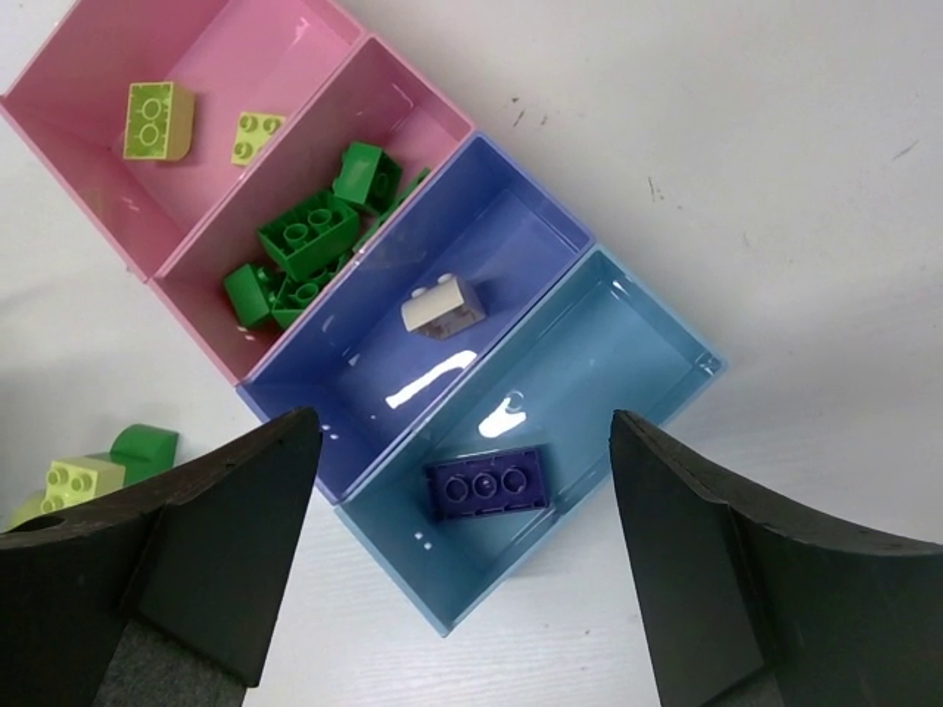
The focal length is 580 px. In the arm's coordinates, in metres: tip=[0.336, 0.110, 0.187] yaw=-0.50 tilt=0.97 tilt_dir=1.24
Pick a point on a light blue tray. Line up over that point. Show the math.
Light blue tray: pixel (600, 346)
Spot straight below the gripper: (552, 408)
Offset right in the picture ~ 0.027 m
Offset up in the picture ~ 0.033 m
Picture right, in the arm's axes = (cos(yaw), sin(yaw)) = (cos(-0.50), sin(-0.50)) = (0.878, -0.479)
Picture up, in the arm's axes = (-sin(yaw), cos(yaw)) = (0.479, 0.878)
Move = offset right * picture right + offset up * picture up = 0.027 * (0.878, -0.479) + 0.033 * (0.479, 0.878) = (0.040, 0.016) m
Goal = tip + move = (0.336, 0.110) + (0.040, 0.016) = (0.376, 0.126) m
Distance to move = sqrt(0.040**2 + 0.016**2) = 0.043 m
Lined up before moving (within 0.02 m)? 0.043 >= 0.02, so no
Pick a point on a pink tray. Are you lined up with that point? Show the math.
Pink tray: pixel (251, 55)
Spot straight below the gripper: (552, 408)
Offset right in the picture ~ -0.186 m
Offset up in the picture ~ 0.220 m
Picture right, in the arm's axes = (cos(yaw), sin(yaw)) = (cos(-0.50), sin(-0.50)) = (0.878, -0.479)
Picture up, in the arm's axes = (-sin(yaw), cos(yaw)) = (0.479, 0.878)
Move = offset right * picture right + offset up * picture up = -0.186 * (0.878, -0.479) + 0.220 * (0.479, 0.878) = (-0.058, 0.282) m
Goal = tip + move = (0.336, 0.110) + (-0.058, 0.282) = (0.278, 0.392) m
Distance to move = sqrt((-0.058)**2 + 0.282**2) = 0.288 m
Lined up (within 0.02 m)? 0.288 >= 0.02, so no
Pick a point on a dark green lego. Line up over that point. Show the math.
Dark green lego: pixel (369, 183)
Spot straight below the gripper: (552, 408)
Offset right in the picture ~ -0.091 m
Offset up in the picture ~ 0.119 m
Picture right, in the arm's axes = (cos(yaw), sin(yaw)) = (cos(-0.50), sin(-0.50)) = (0.878, -0.479)
Picture up, in the arm's axes = (-sin(yaw), cos(yaw)) = (0.479, 0.878)
Move = offset right * picture right + offset up * picture up = -0.091 * (0.878, -0.479) + 0.119 * (0.479, 0.878) = (-0.023, 0.148) m
Goal = tip + move = (0.336, 0.110) + (-0.023, 0.148) = (0.313, 0.258) m
Distance to move = sqrt((-0.023)**2 + 0.148**2) = 0.150 m
Lined up before moving (within 0.02 m)? 0.150 >= 0.02, so no
